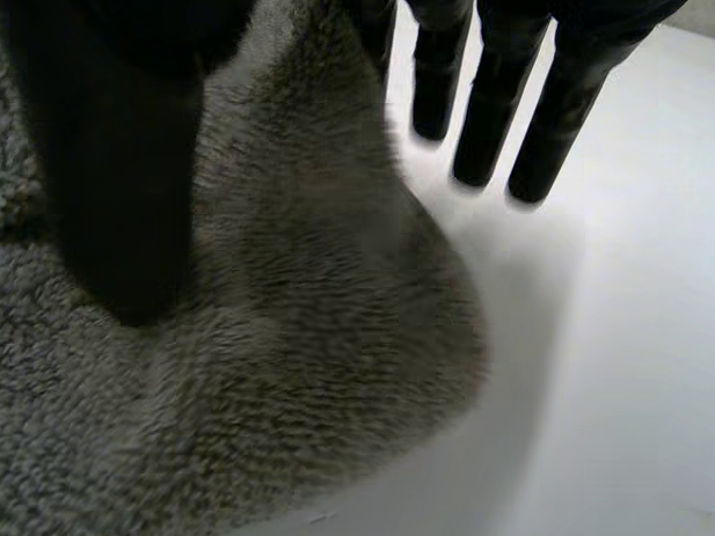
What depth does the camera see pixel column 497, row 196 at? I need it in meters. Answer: approx. 0.229 meters
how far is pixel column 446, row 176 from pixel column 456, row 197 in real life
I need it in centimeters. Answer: approx. 1.7 centimeters
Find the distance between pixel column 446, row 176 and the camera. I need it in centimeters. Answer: approx. 23.8 centimeters
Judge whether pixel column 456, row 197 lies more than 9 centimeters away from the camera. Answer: yes
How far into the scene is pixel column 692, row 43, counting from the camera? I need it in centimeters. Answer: approx. 51.6 centimeters
